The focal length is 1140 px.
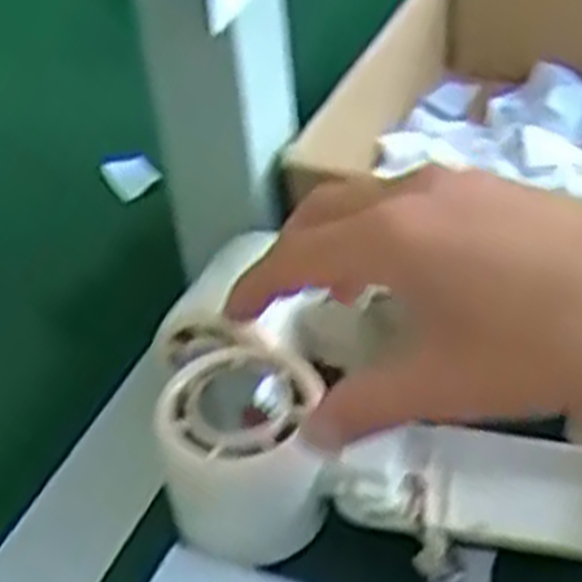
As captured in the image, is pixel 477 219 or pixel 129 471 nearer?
pixel 477 219

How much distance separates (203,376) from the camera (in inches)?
15.35

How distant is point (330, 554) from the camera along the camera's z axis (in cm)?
38.9

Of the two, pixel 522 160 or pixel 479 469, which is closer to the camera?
pixel 479 469

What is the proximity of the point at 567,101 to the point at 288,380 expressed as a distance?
25.7 centimetres

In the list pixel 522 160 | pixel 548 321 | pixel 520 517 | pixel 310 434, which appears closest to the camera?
pixel 548 321

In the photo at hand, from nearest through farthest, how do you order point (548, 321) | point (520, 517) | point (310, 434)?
point (548, 321)
point (310, 434)
point (520, 517)

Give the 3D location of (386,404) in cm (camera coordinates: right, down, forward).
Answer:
(2.8, 3.3, 32.9)

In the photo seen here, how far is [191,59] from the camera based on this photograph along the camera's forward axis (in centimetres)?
41.7

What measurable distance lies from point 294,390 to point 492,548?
0.278 feet

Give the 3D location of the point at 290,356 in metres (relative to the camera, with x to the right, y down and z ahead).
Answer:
(0.000, 0.023, 0.394)

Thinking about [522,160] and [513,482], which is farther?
[522,160]

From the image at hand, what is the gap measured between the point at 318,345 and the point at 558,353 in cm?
14.3

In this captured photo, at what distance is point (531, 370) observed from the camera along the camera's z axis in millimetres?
304

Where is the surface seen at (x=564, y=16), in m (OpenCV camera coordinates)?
(0.146, -0.146, 0.590)

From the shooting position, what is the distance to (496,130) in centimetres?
55.3

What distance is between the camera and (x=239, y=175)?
1.454 feet

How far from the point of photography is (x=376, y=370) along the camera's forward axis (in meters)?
0.324

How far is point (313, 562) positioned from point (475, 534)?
5.6 centimetres

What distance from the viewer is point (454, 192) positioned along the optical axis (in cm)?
31.5

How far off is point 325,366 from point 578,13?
267 mm

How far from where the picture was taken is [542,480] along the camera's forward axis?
15.56 inches

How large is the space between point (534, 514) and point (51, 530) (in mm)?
168
